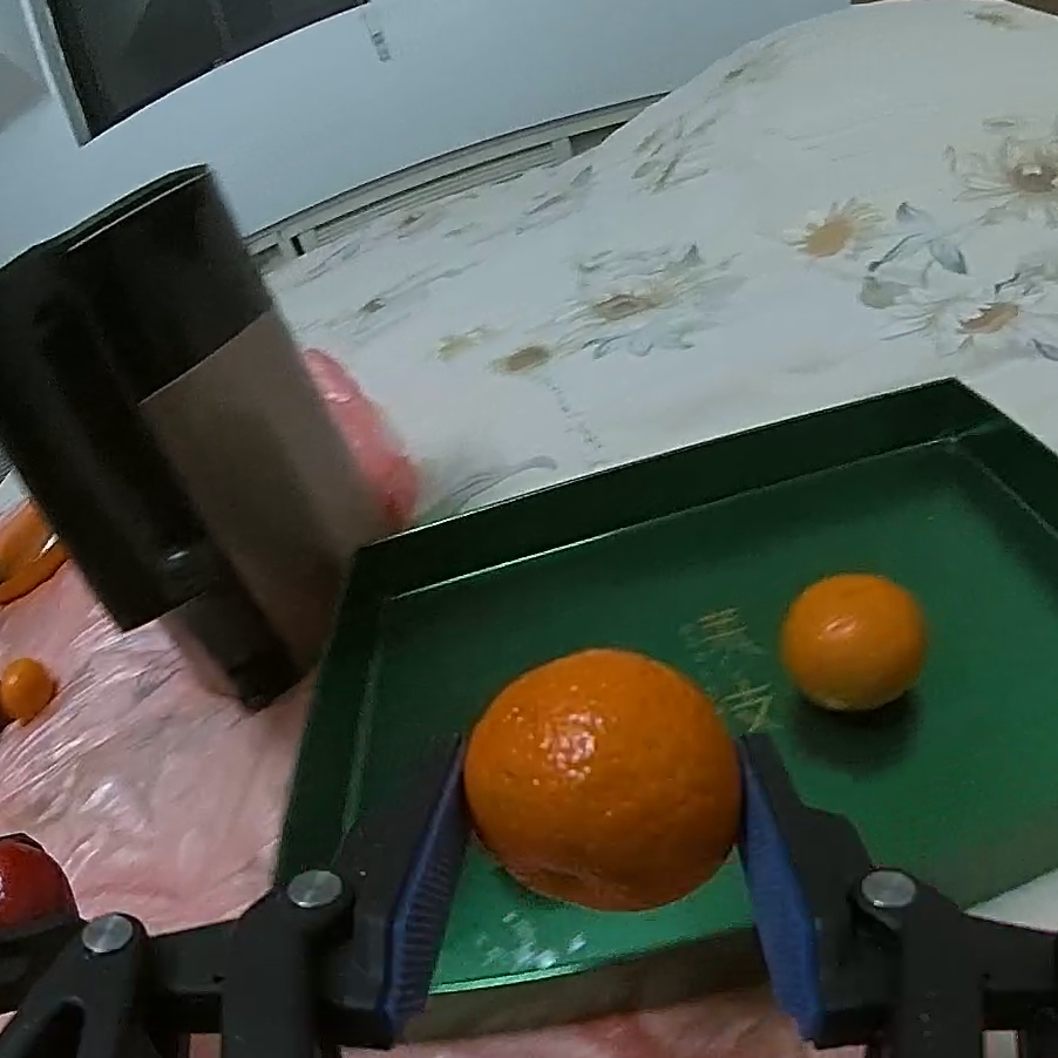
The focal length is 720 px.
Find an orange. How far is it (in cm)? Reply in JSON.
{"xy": [597, 763], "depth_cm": 9.5}
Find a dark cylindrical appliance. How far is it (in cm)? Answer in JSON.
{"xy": [141, 381], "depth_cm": 23.7}
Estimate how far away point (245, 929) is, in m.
0.067
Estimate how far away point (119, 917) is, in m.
0.065
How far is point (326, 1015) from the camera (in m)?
0.061
